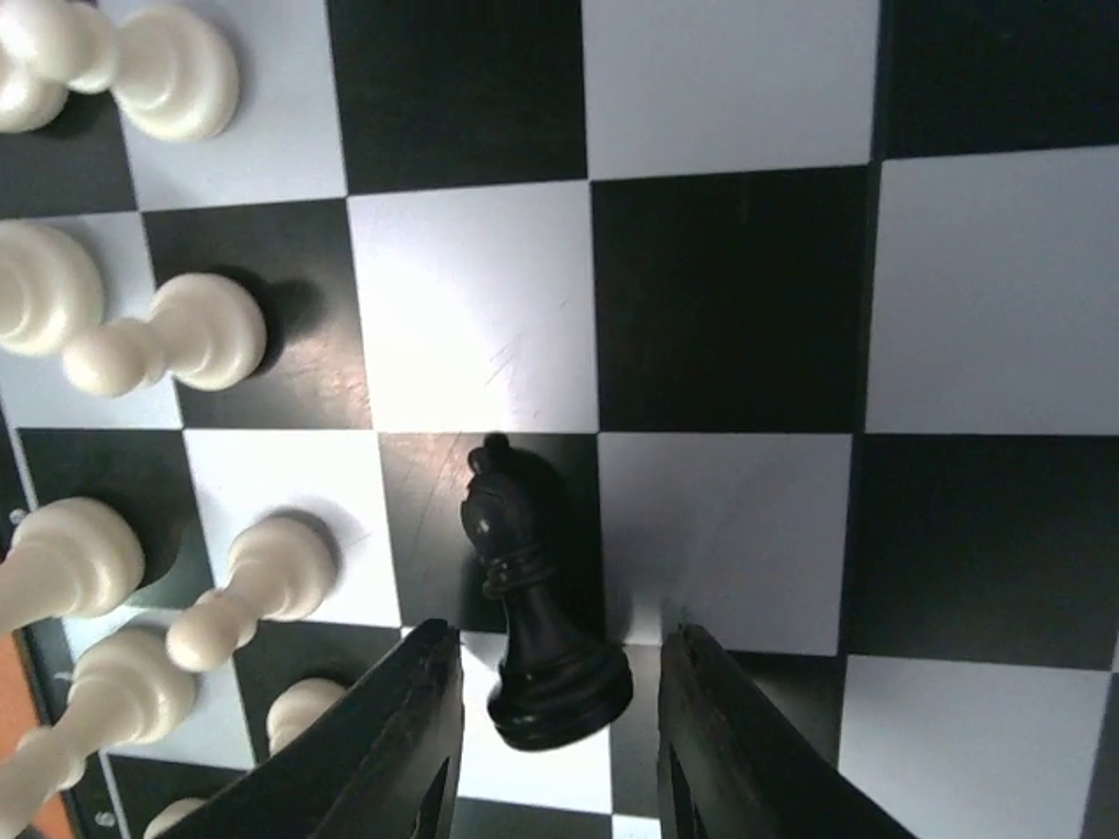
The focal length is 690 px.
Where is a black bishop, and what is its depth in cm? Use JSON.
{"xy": [530, 595], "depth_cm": 9.0}
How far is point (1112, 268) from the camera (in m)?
0.07
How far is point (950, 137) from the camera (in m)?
0.07
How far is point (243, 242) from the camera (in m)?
0.09
